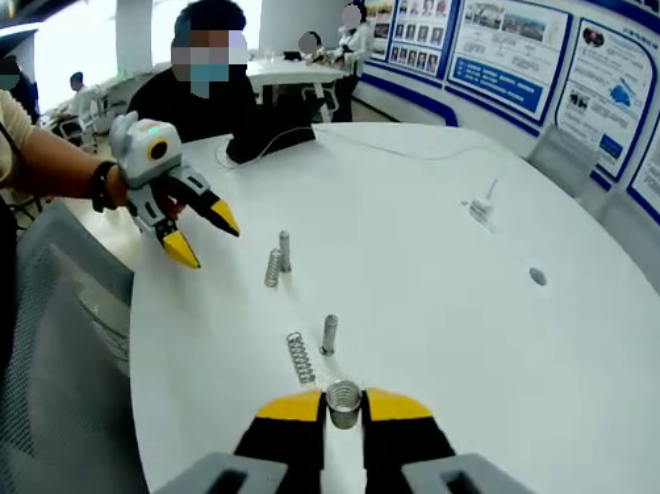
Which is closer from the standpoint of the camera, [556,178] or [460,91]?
[556,178]

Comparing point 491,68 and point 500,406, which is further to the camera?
point 491,68

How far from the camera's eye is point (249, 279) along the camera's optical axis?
331 millimetres

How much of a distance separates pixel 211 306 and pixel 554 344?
0.455 m

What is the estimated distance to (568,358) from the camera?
257mm

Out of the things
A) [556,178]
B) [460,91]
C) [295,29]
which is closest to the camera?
[556,178]

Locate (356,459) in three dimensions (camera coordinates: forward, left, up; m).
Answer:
(0.188, -0.021, -0.183)

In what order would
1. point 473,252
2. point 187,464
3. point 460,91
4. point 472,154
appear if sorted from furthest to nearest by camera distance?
1. point 460,91
2. point 472,154
3. point 473,252
4. point 187,464

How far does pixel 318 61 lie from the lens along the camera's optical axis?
2.284 m

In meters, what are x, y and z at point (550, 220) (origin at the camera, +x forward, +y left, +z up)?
(0.526, -0.542, 0.075)

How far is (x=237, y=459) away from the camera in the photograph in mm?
50

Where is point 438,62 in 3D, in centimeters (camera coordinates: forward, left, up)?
(230.4, -111.1, 198.7)

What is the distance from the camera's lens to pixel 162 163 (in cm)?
27.1

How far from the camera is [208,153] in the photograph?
23.76 inches

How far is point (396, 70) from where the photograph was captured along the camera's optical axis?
297.1 centimetres

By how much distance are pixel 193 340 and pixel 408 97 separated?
3.490m

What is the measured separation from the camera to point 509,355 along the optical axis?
0.267 m

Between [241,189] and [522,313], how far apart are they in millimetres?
504

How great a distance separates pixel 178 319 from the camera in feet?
0.910

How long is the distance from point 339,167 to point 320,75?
5.617 ft

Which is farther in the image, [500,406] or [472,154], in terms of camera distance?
[472,154]

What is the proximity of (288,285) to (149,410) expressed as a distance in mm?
218

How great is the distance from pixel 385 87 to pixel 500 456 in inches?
156.87
